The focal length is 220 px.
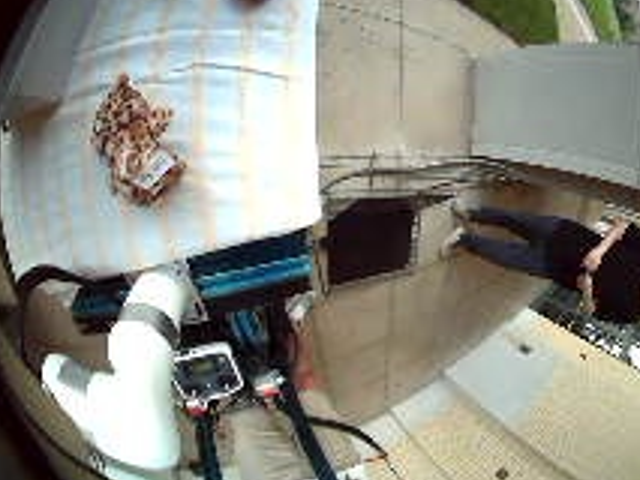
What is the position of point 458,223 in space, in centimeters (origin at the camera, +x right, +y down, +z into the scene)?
(106.3, -10.8, 154.2)

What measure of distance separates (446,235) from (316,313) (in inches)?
42.63

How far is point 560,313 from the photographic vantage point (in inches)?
110.95

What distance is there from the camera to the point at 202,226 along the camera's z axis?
1.071 ft

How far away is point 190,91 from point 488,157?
5.861 feet

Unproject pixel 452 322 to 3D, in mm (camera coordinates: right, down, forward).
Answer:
(1319, 909, 2046)

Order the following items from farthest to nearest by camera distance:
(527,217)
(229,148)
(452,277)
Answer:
(452,277) → (527,217) → (229,148)

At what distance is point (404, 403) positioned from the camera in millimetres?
2389

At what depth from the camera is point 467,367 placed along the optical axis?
8.183ft

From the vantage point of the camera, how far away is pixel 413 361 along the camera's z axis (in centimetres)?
205.7

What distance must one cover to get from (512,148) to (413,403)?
2990mm

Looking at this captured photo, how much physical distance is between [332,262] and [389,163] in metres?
0.754

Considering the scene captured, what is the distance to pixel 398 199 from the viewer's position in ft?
1.882

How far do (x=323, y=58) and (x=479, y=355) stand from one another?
3.830m

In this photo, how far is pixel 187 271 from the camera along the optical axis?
0.390m

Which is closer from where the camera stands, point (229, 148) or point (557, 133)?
point (229, 148)

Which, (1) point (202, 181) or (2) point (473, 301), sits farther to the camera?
(2) point (473, 301)

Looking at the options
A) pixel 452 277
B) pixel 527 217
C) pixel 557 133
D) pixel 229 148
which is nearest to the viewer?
pixel 229 148

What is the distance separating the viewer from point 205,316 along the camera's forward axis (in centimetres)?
43.8

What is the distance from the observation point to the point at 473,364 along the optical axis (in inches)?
98.38

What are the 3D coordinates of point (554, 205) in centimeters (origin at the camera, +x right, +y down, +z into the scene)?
(342.0, -41.7, 216.2)

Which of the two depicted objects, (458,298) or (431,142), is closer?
(431,142)

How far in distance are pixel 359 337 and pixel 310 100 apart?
5.392ft
